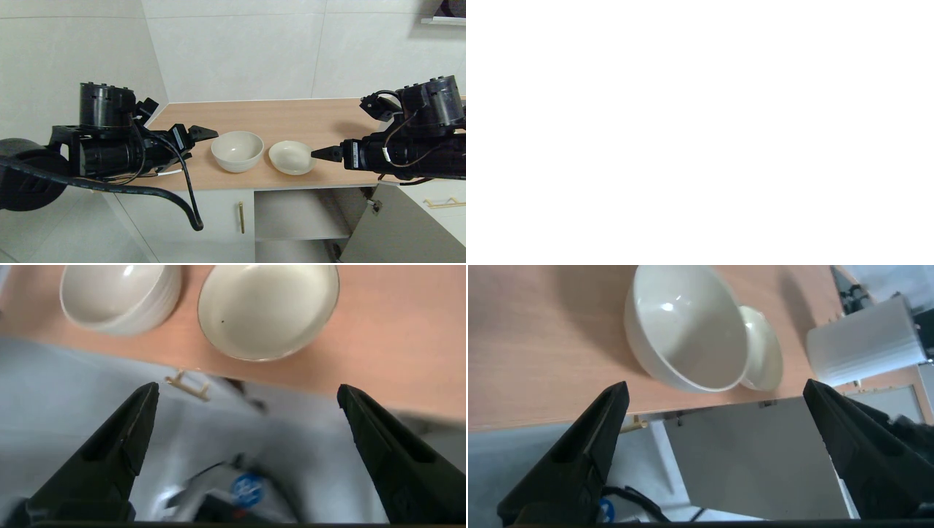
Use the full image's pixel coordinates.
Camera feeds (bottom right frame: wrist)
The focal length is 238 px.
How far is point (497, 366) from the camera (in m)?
0.15
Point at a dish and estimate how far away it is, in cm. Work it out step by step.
Pixel: (763, 348)
Endpoints: (760, 313), (762, 391)
Size in pixels = sqrt((762 - 760)**2 + (391 - 313)**2) = 78 px
Actual size ~ 12.9 cm
Depth = focal length * actual size / size in pixels = 238 * 12.9 / 78 = 39.4 cm
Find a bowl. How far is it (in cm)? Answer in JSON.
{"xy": [685, 334], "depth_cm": 27.6}
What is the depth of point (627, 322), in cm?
19.3
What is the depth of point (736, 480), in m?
0.79
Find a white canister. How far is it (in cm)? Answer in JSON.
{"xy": [865, 341], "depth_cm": 48.1}
